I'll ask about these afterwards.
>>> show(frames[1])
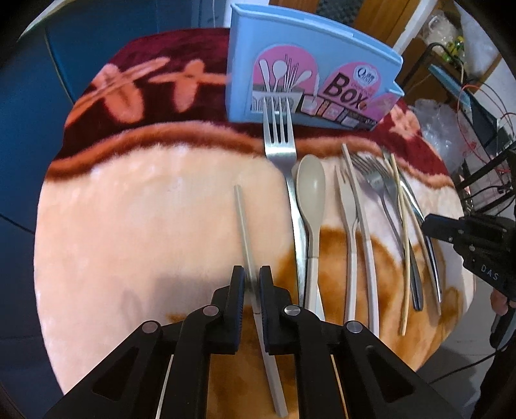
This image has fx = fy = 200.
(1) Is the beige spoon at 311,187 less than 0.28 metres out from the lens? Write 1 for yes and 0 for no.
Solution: 1
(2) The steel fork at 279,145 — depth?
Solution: About 0.153 metres
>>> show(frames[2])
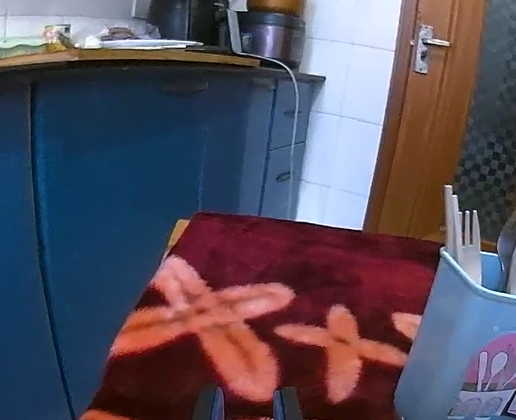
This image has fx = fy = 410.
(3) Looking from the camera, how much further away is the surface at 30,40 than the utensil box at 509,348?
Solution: About 0.666 metres
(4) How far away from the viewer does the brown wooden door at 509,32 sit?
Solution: About 1.169 metres
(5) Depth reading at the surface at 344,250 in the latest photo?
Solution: About 0.461 metres
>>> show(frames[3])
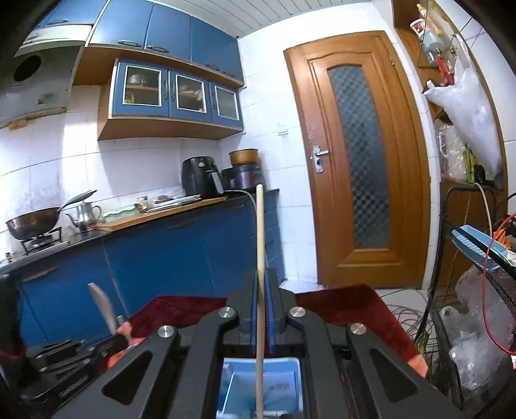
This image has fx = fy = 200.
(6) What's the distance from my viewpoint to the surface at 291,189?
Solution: About 1.453 metres
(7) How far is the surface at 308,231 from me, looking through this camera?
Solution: About 1.458 metres
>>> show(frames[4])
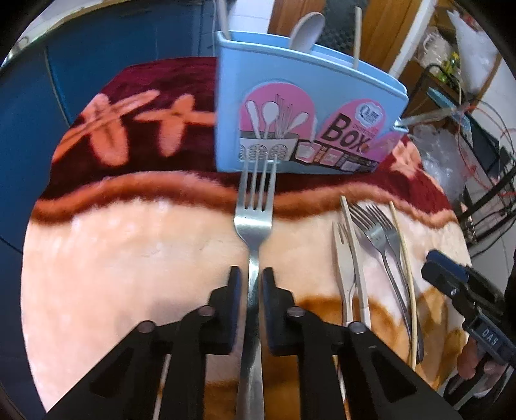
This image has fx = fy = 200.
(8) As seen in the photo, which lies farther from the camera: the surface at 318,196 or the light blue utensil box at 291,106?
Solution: The surface at 318,196
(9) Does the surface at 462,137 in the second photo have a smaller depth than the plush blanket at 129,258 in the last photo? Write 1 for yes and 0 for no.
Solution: 0
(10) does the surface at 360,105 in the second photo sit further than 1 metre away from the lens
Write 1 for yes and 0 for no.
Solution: 1
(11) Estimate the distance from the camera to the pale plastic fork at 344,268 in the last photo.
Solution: About 0.129 metres
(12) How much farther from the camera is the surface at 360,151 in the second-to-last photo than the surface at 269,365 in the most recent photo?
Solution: 0.973 metres
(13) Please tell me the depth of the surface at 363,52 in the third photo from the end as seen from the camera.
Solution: About 1.468 metres
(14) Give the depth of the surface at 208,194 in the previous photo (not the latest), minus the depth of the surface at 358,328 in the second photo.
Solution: 0.858 metres
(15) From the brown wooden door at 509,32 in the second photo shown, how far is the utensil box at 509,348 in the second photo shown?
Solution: About 1.418 metres
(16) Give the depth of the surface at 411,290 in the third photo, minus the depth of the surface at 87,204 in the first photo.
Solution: 0.942 metres
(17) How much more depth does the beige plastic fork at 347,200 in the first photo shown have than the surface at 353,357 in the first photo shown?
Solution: About 0.099 metres
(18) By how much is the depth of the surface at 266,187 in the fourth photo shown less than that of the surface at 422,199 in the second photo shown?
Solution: 1.293 metres
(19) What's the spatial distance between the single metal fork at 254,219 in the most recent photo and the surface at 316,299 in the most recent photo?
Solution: About 0.069 metres
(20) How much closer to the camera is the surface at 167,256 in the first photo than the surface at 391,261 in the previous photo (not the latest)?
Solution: 1.000 metres
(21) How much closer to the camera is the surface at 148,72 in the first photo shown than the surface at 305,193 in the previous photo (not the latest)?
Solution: 1.224 metres
